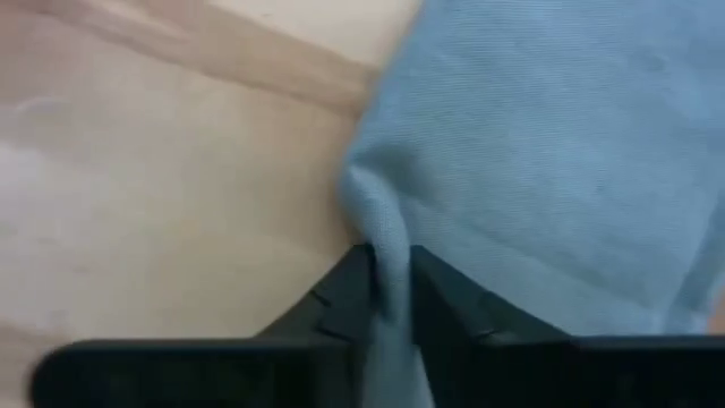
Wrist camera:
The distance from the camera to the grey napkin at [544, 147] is 105 mm.
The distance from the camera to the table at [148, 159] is 92 mm.
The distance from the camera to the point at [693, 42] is 111 mm.
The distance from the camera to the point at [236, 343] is 35 mm.
